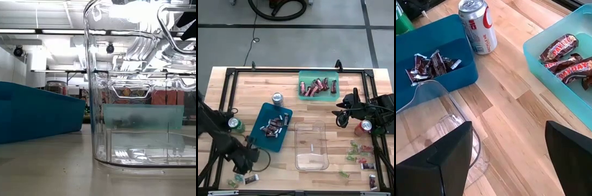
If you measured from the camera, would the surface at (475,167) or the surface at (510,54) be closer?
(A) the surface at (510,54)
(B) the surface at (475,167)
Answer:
(B) the surface at (475,167)
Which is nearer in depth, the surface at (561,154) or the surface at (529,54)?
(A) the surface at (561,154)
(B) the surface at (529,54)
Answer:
(A) the surface at (561,154)
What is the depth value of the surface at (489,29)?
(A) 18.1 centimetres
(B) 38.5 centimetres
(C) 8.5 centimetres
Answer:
(B) 38.5 centimetres
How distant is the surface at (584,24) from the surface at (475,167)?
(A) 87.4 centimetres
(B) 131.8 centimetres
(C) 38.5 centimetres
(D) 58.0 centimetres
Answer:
(C) 38.5 centimetres
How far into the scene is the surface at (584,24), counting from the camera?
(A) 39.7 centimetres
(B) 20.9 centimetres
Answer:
(A) 39.7 centimetres
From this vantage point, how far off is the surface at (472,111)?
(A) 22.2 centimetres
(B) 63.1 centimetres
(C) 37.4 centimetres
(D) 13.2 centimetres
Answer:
(C) 37.4 centimetres
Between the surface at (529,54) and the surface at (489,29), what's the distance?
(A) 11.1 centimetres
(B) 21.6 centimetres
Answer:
(A) 11.1 centimetres
